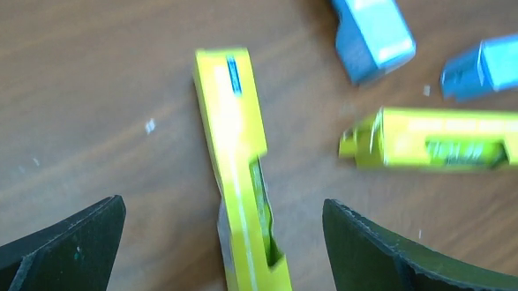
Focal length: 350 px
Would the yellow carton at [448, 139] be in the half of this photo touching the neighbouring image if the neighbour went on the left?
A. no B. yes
A. no
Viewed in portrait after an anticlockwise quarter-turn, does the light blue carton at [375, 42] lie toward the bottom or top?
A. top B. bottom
A. top
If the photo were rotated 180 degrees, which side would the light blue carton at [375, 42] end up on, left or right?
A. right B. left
B. left
